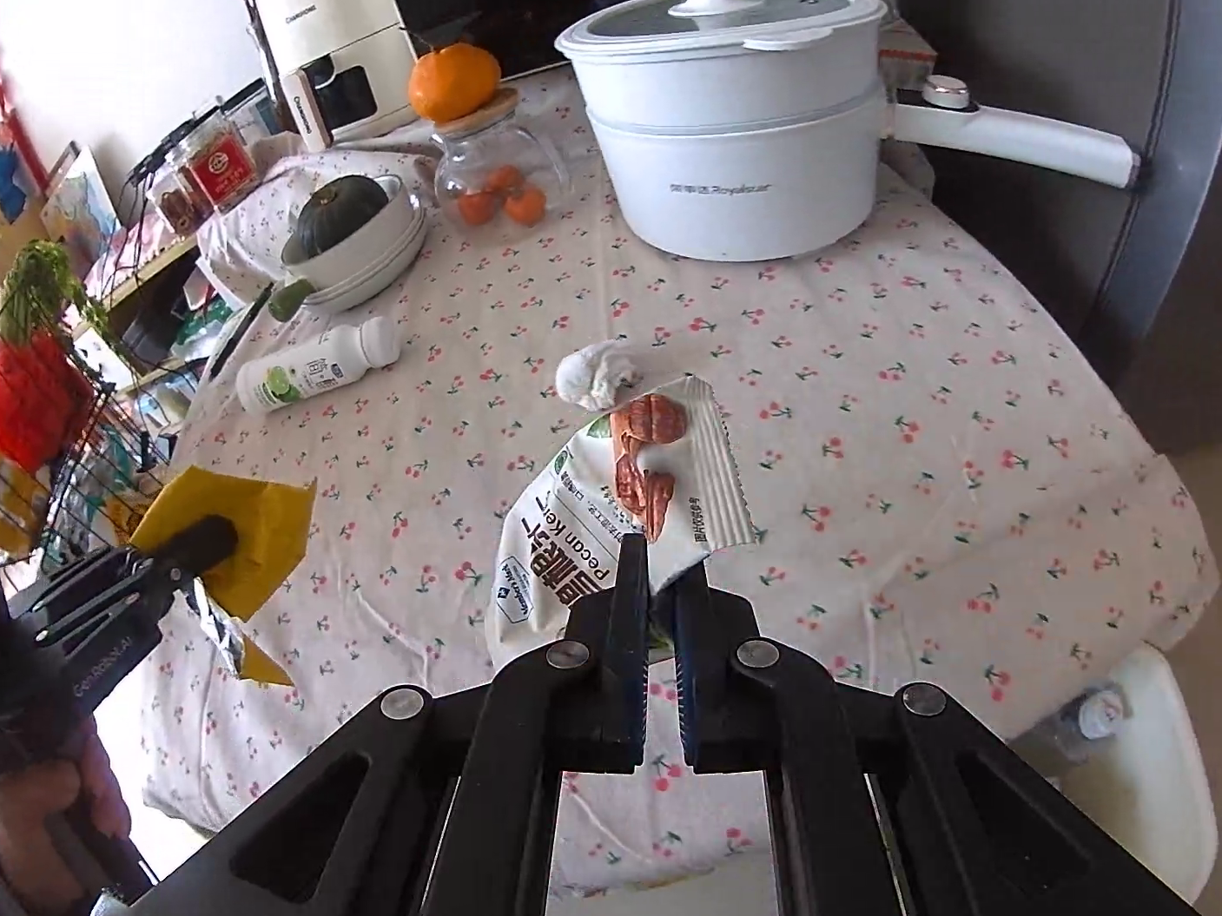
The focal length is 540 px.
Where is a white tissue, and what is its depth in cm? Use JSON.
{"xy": [592, 372], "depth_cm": 31.3}
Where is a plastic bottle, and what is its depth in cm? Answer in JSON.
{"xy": [341, 357], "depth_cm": 36.3}
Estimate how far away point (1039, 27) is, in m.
0.309
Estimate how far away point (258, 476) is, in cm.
34.9
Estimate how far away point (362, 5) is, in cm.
41.7
